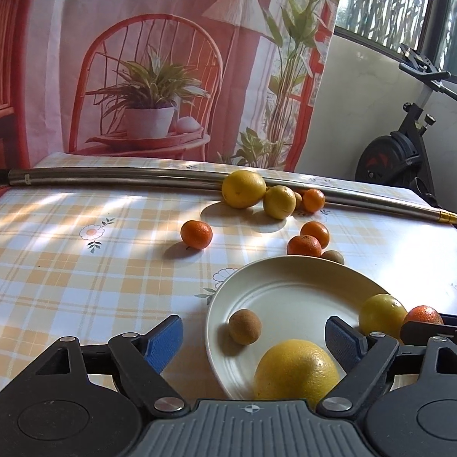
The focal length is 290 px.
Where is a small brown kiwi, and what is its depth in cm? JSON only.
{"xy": [244, 324], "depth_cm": 20.5}
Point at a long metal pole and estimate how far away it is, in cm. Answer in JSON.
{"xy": [49, 176], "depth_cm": 34.4}
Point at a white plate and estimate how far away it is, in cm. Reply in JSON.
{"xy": [292, 295], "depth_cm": 26.5}
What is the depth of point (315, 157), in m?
1.500
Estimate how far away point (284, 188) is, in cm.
37.7
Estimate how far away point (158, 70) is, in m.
0.548
